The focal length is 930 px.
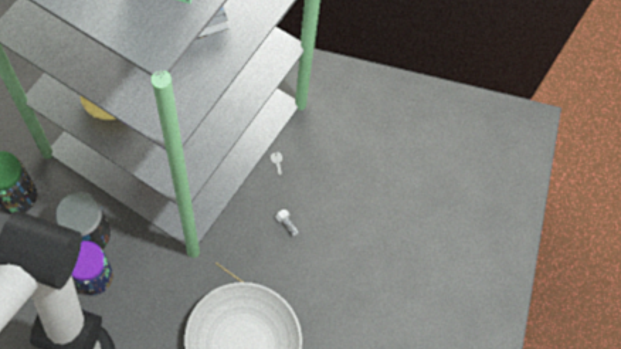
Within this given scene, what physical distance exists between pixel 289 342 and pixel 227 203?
0.251 meters

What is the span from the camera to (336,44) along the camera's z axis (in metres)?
2.007

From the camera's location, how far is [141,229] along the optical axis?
152.0 cm

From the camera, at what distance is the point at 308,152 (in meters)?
1.589

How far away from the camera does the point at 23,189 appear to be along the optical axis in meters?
1.446

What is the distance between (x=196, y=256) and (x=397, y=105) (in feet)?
1.436

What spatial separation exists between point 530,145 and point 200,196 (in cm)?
56.3

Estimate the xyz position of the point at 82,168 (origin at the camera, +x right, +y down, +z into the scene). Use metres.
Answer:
(-0.384, -0.010, 1.545)

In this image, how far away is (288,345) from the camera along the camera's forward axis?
1.447 meters

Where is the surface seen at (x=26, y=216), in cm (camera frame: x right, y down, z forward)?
(-32.4, 4.9, 103.6)

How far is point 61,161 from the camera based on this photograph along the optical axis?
1.547 m

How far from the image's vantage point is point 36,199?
4.983 feet

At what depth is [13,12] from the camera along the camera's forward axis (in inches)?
46.98

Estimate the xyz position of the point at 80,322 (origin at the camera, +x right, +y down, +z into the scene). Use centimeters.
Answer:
(-30.7, 19.9, 122.7)

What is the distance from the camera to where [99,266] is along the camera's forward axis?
139.2 centimetres
